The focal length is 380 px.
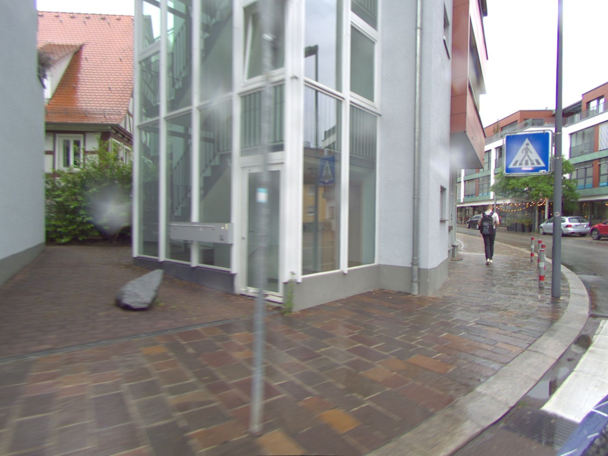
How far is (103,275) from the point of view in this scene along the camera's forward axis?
7606 millimetres

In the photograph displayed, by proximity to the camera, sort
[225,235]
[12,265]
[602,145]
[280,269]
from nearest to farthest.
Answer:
1. [280,269]
2. [225,235]
3. [12,265]
4. [602,145]

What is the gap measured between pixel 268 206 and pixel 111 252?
9903mm

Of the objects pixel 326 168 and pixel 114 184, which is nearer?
pixel 326 168

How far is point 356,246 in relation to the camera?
8.11 m

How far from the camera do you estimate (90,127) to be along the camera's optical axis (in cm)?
1417

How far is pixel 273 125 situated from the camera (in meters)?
2.54

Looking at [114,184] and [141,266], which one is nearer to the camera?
[141,266]

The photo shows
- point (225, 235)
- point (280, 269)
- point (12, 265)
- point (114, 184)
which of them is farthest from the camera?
point (114, 184)

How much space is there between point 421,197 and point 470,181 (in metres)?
47.6

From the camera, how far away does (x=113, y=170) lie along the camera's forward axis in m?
13.2

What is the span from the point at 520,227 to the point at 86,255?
3533cm

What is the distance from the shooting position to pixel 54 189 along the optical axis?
12.4 metres

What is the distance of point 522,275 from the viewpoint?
9307 millimetres

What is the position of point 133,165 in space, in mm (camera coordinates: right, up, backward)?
(-3937, 1389, -8679)

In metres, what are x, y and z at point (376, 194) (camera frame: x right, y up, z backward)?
(1.46, 0.65, -7.55)

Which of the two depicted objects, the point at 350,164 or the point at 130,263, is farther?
the point at 130,263

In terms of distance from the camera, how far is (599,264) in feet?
38.7

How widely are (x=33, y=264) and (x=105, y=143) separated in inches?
285

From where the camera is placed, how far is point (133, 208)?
867cm

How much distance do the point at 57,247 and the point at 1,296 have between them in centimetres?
640

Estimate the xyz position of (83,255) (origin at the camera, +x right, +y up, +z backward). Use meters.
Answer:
(-5.89, -0.70, -10.03)

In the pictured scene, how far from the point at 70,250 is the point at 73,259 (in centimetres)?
168
